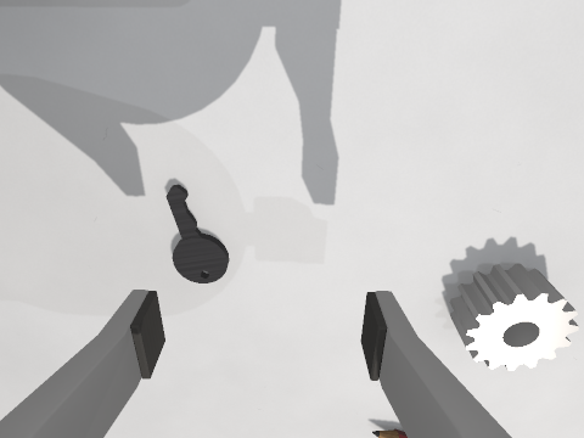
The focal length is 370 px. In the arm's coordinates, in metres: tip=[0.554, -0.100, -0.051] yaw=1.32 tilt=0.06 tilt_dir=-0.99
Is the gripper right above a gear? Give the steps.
Gear: pixel (507, 307)
Spot straight below the gripper: (272, 243)
Error right in the picture ~ 0.090 m
Error up in the picture ~ -0.013 m
Picture right, in the arm's axes = (cos(yaw), sin(yaw)) = (cos(1.32), sin(1.32)) = (0.248, 0.969)
Picture up, in the arm's axes = (-sin(yaw), cos(yaw)) = (-0.969, 0.248)
Move = error right * picture right + error up * picture up = 0.090 * (0.248, 0.969) + (-0.013) * (-0.969, 0.248) = (0.035, 0.084) m
Target = tip + move = (0.554, -0.100) + (0.035, 0.084) = (0.589, -0.016) m
Distance to move = sqrt(0.035**2 + 0.084**2) = 0.091 m
Lined up (within 0.02 m)? 0.091 >= 0.02, so no
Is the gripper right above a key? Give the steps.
Key: pixel (195, 243)
Spot straight below the gripper: (272, 243)
Error right in the picture ~ -0.030 m
Error up in the picture ~ 0.002 m
Picture right, in the arm's axes = (cos(yaw), sin(yaw)) = (cos(1.32), sin(1.32)) = (0.248, 0.969)
Picture up, in the arm's axes = (-sin(yaw), cos(yaw)) = (-0.969, 0.248)
Move = error right * picture right + error up * picture up = -0.030 * (0.248, 0.969) + 0.002 * (-0.969, 0.248) = (-0.009, -0.029) m
Target = tip + move = (0.554, -0.100) + (-0.009, -0.029) = (0.545, -0.129) m
Distance to move = sqrt((-0.009)**2 + (-0.029)**2) = 0.030 m
Lined up (within 0.02 m)? 0.030 >= 0.02, so no
